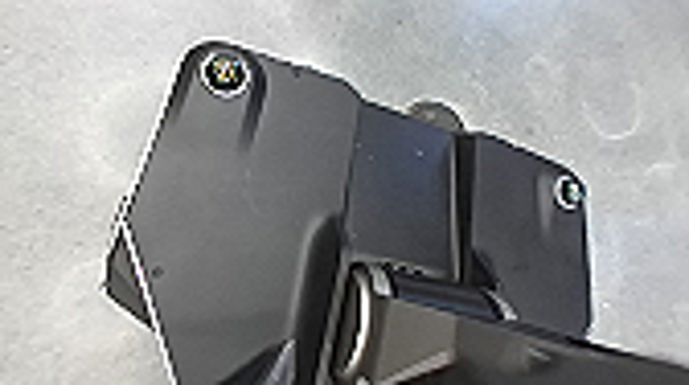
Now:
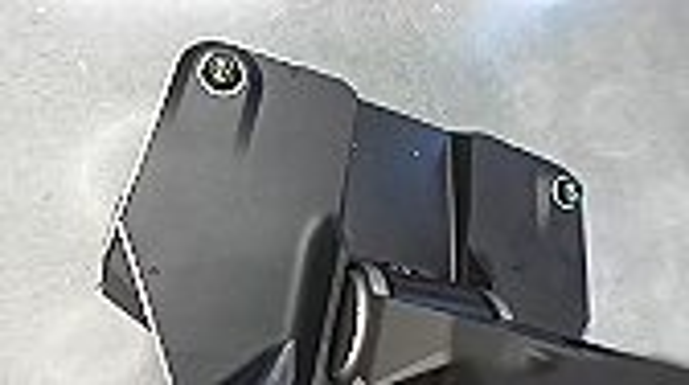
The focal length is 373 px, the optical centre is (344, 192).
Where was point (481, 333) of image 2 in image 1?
[485, 333]
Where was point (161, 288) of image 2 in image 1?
[166, 290]
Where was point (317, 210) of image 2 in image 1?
[321, 210]
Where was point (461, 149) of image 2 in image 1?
[465, 149]
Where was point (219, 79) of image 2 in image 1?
[223, 79]
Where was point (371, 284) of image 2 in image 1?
[374, 285]
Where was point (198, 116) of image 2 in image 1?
[202, 116]
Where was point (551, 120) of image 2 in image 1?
[555, 120]
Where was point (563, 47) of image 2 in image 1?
[568, 46]
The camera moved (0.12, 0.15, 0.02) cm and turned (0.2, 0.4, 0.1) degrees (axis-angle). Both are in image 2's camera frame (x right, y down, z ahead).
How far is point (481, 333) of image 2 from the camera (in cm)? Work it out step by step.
In image 1: (485, 333)
Lens distortion: small
Corrected for the turn = (485, 333) rotated by (-0.2, -0.4, -0.1) degrees = (482, 334)
Shift in x = 482 - 481 = 1 px, too small to triangulate
Depth: about 23.6 cm
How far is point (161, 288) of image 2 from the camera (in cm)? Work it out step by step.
In image 1: (166, 290)
Lens distortion: small
Corrected for the turn = (166, 290) rotated by (-0.2, -0.4, -0.1) degrees = (163, 292)
Shift in y = 292 - 288 = 4 px, too small to triangulate
Depth: about 36.1 cm
